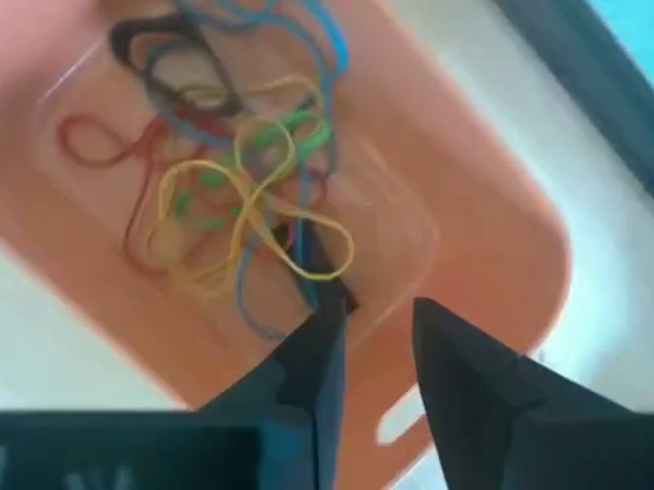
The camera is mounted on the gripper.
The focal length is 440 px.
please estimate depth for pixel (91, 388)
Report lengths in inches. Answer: 8.3
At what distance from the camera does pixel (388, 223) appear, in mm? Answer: 208
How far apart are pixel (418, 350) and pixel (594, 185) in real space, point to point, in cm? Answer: 17.8
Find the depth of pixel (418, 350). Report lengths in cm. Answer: 9.5
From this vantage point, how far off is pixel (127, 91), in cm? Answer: 18.8
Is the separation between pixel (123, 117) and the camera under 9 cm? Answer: no
